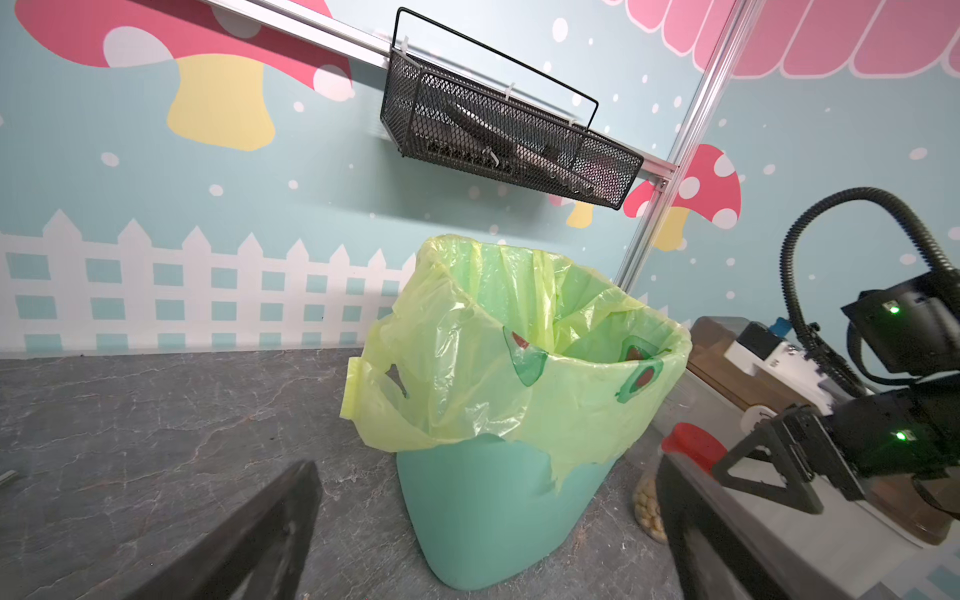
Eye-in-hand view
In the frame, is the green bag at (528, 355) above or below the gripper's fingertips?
Above.
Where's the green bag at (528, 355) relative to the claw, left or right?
Right.
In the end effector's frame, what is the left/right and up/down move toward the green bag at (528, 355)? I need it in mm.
Right by 26 mm, then down by 33 mm.
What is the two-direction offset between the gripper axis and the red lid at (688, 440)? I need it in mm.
Right by 243 mm, then down by 242 mm.
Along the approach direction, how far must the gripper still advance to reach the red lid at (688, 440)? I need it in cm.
Approx. 21.9 cm.
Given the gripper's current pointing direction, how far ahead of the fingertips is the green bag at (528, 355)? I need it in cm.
Approx. 9.8 cm.
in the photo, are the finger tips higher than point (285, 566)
Yes.
